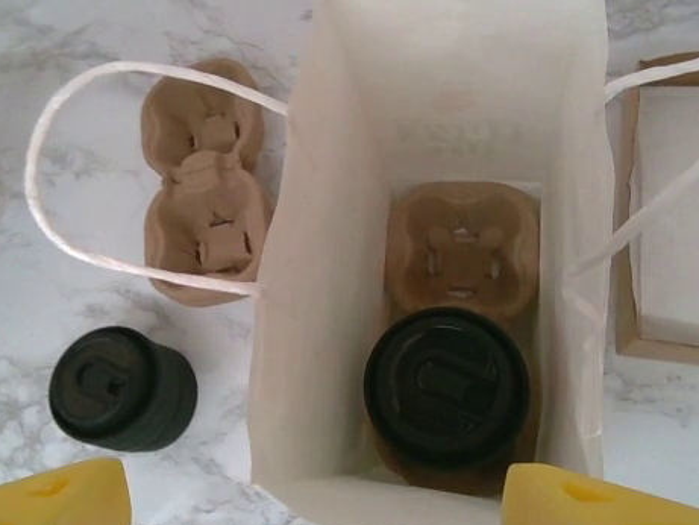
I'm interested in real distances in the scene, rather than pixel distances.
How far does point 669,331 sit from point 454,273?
149 millimetres

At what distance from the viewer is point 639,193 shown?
17.13 inches

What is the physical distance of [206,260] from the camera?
1.643 ft

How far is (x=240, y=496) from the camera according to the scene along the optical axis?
46.2 cm

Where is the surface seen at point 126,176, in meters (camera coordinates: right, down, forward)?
(-0.221, -0.085, 0.579)

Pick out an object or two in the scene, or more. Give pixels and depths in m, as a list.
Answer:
- paper bag (434, 59): 0.300 m
- takeout coffee (446, 387): 0.317 m
- empty cardboard cup carrier (202, 187): 0.478 m

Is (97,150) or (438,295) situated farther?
(97,150)

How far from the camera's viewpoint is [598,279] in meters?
0.200

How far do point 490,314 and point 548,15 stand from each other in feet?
0.733

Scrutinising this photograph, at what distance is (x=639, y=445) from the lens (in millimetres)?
413

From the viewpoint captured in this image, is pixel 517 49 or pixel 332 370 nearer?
pixel 517 49

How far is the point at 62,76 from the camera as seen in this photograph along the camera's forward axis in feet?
2.104

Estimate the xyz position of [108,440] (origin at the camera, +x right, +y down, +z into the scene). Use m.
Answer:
(-0.173, 0.128, 0.417)

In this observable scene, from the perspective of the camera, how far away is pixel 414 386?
12.68 inches

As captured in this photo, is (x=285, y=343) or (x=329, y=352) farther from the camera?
(x=329, y=352)

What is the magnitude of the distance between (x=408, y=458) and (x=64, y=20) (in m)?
0.631

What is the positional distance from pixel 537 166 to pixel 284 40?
305 millimetres

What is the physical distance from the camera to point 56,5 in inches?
26.71
